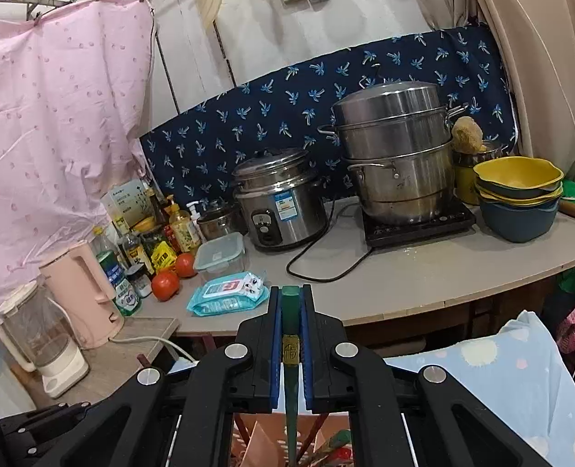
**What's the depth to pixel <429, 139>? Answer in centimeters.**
53.2

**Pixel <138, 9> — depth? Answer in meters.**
0.796

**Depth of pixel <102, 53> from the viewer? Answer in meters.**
0.745

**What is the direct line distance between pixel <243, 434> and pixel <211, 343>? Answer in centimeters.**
36.7

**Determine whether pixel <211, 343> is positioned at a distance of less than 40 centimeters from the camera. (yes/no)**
no

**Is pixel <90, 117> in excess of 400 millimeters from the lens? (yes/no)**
yes

